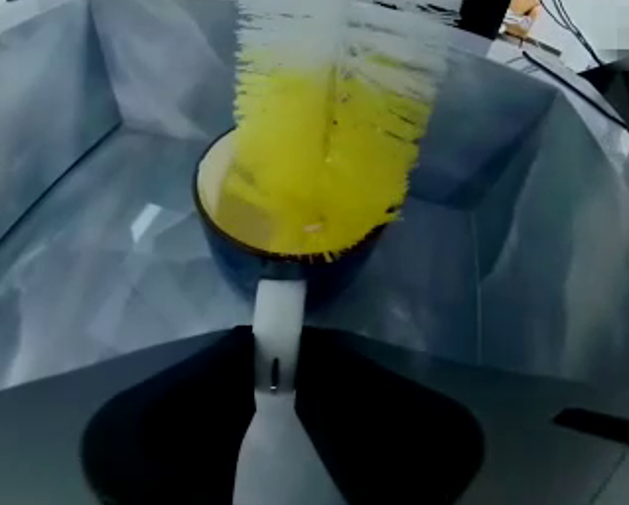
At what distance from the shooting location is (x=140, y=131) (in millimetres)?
224

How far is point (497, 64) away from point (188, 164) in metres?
0.226

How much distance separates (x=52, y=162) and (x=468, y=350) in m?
0.320

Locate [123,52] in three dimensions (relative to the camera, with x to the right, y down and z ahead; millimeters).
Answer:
(-152, -154, 171)

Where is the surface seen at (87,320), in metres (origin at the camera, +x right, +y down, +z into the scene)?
(-0.126, 0.045, 0.145)

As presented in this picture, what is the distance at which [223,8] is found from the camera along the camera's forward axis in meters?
0.143

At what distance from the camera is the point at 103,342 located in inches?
5.55

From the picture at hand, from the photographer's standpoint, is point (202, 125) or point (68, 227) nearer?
point (68, 227)

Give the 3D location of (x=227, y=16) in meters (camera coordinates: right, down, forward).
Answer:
(-0.053, -0.150, 0.147)

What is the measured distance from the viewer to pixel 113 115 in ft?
0.691

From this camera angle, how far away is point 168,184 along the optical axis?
0.199 metres

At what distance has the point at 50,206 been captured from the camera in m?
0.172

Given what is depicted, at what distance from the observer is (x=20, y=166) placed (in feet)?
0.486

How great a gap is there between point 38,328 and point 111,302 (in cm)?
5.0

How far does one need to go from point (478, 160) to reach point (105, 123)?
30.6cm

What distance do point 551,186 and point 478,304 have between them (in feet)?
0.283

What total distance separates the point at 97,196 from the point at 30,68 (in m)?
0.107

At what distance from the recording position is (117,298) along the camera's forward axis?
0.155 metres

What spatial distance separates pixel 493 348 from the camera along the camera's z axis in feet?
0.558

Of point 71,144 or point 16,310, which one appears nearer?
point 16,310

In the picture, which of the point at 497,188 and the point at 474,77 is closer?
the point at 474,77
